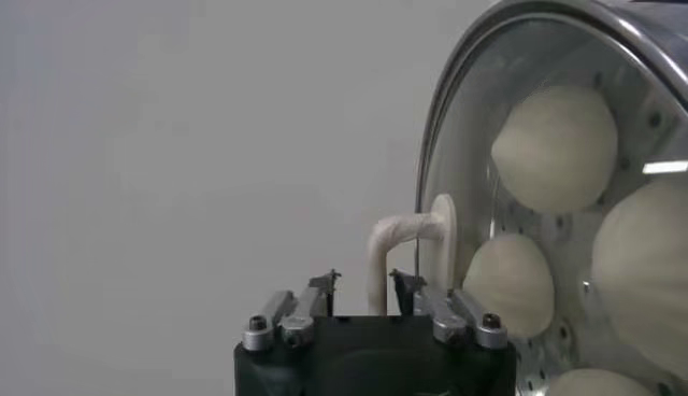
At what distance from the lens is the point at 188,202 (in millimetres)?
480

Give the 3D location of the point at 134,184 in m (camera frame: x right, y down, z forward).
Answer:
(-0.284, -0.020, 0.473)

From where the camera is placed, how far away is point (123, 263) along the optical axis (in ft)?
1.564

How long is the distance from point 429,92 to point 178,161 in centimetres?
35.5

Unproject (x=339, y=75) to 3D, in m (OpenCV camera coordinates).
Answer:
(-0.009, -0.168, 0.483)

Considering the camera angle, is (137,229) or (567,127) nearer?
(567,127)

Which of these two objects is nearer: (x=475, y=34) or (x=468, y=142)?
(x=475, y=34)

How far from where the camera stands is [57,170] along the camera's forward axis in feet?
1.521

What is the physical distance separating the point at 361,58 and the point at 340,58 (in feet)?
0.097

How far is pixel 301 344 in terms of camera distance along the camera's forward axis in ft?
0.482

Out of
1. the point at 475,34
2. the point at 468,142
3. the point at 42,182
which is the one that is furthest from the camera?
the point at 42,182

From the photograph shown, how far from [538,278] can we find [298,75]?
383 millimetres

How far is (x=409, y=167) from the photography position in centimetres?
49.6

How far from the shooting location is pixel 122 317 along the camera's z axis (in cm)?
48.0

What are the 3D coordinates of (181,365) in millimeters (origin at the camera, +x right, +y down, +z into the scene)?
(-231, 232, 491)

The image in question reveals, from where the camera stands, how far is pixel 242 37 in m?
0.473

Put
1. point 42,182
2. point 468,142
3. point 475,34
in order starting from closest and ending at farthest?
1. point 475,34
2. point 468,142
3. point 42,182

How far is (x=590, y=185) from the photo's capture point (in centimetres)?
19.9

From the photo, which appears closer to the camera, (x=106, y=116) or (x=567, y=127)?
(x=567, y=127)

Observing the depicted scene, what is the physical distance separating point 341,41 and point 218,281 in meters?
0.370

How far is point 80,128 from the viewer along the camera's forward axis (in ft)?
1.520

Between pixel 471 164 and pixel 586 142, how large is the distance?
0.096m

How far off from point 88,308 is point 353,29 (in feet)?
1.713
